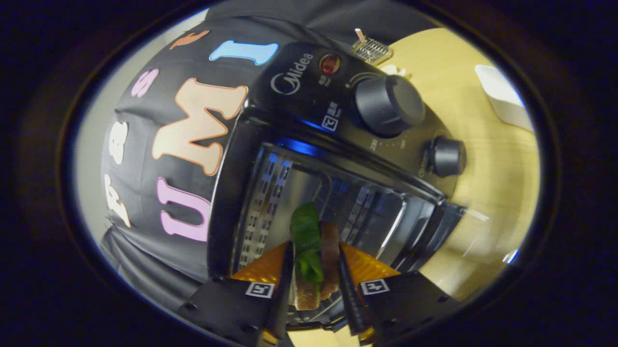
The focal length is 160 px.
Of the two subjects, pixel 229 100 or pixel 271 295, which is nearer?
pixel 271 295

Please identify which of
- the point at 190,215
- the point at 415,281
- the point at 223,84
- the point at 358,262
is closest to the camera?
the point at 415,281

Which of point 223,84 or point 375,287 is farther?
point 223,84

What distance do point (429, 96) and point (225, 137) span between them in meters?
0.561

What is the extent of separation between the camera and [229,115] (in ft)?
1.455

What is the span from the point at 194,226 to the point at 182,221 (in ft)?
0.215

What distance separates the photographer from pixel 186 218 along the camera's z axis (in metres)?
0.471

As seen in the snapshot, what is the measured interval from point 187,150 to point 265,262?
21.74 inches

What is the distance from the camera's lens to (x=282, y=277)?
7.7 centimetres

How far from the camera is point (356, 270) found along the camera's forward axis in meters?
0.083

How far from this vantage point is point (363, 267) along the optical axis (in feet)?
0.278

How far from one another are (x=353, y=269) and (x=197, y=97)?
678 millimetres

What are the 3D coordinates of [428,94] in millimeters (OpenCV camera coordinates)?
(180, -154, 159)

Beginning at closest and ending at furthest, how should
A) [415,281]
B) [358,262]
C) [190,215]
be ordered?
[415,281], [358,262], [190,215]

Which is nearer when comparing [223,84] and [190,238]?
[223,84]

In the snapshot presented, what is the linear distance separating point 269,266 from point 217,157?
1.644ft

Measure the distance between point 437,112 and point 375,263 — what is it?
0.729ft

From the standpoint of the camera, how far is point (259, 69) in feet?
1.400

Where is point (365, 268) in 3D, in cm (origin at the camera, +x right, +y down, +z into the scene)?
(3.4, 6.6, 8.4)

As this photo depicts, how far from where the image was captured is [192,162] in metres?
0.436

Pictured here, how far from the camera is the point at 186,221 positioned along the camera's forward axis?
0.473 m

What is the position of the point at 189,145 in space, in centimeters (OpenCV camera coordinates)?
(-43.3, -13.7, 41.6)

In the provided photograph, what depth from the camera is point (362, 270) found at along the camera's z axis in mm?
81
